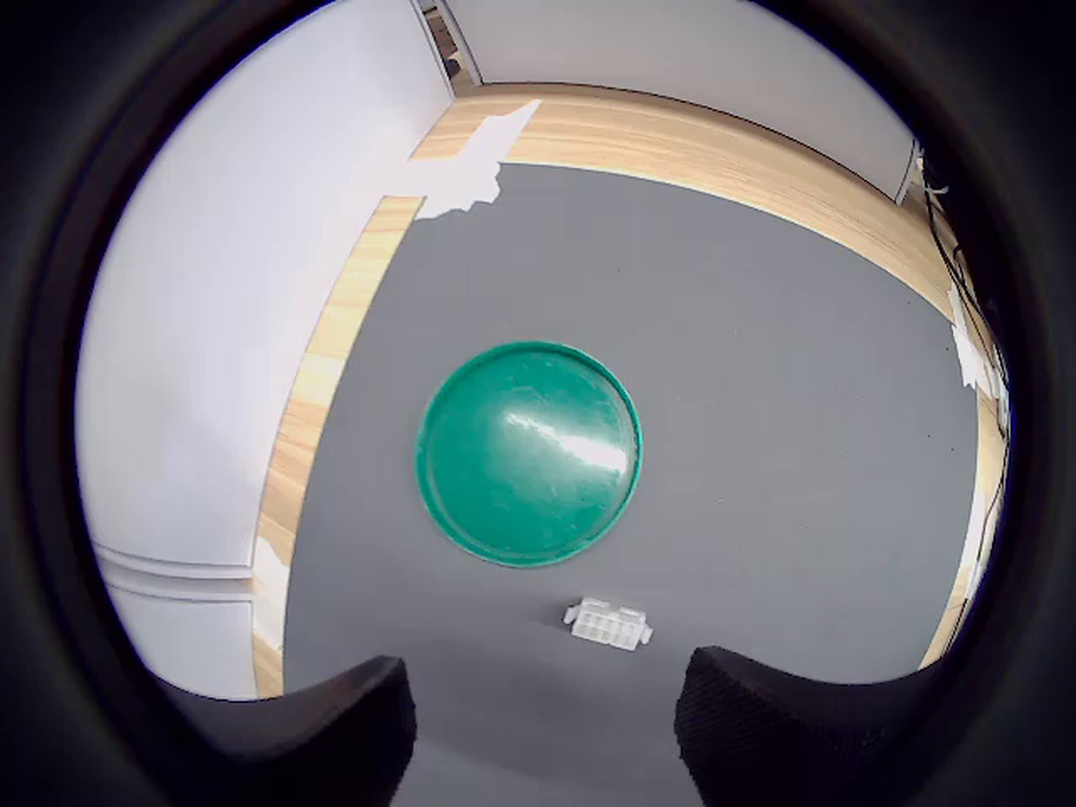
(1) Can you tell me whether the green lid or the white terminal is closer to the camera?
Solution: The white terminal
(2) Does a 5.3 cm opening suffice to grasp the green lid across its width? Write 1 for yes and 0 for no.
Solution: 0
(3) Determine the distance from the white terminal seen at x=607, y=626 to the green lid seen at x=527, y=453.
Solution: Approx. 7.3 cm
